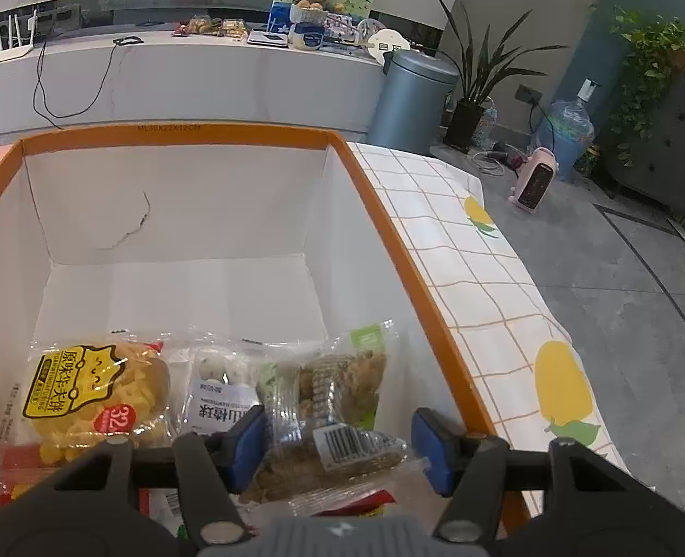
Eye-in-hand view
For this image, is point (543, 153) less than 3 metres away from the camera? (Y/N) Y
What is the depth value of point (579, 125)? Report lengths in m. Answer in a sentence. Point (579, 125) appears at a camera distance of 1.67 metres.
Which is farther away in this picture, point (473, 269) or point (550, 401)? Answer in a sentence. Of point (473, 269) and point (550, 401), the more distant from the viewpoint is point (473, 269).
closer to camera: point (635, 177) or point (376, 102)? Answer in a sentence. In the comparison between point (635, 177) and point (376, 102), the closer to the camera is point (376, 102).
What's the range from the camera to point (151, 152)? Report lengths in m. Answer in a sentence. The distance between the lens and point (151, 152) is 0.22 metres.
